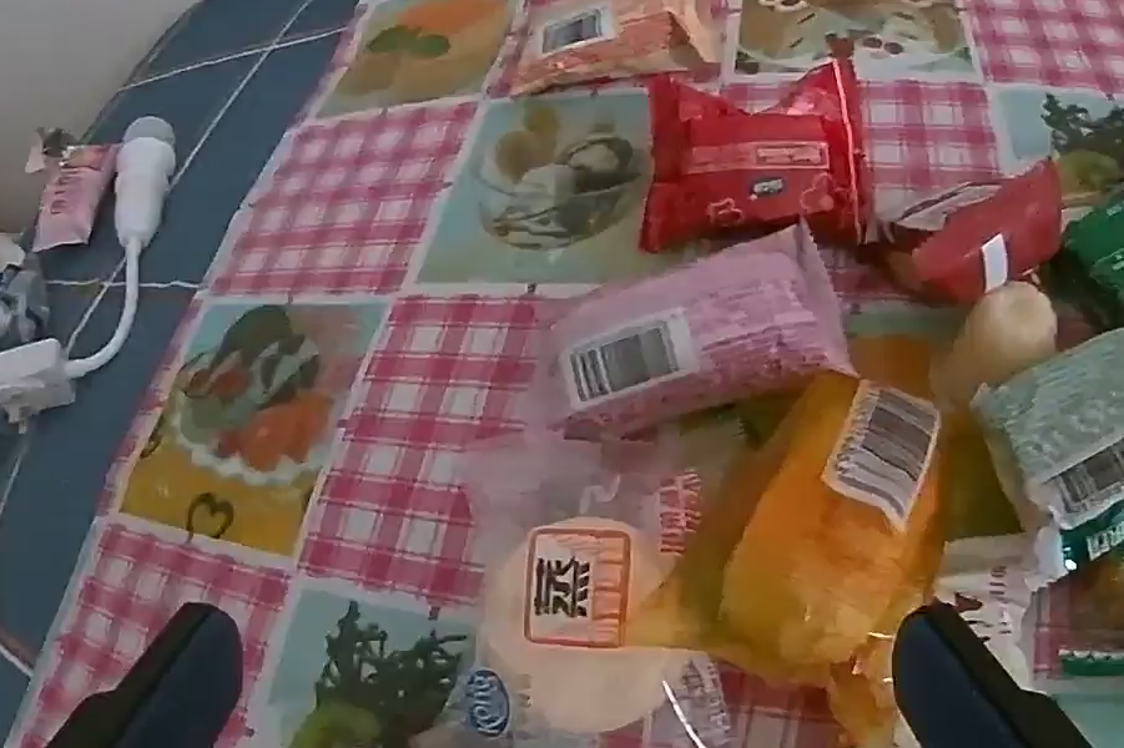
- width (the pink packet at (x=692, y=345)): 4.3 cm
- the pink packet at (x=692, y=345) camera range: 22.1 cm
- nearer the camera, the green-white packet at (x=1098, y=433) or the orange packet at (x=618, y=31): the green-white packet
- farther item, the yellow packet at (x=831, y=517) vs the red packet at (x=756, y=156): the red packet
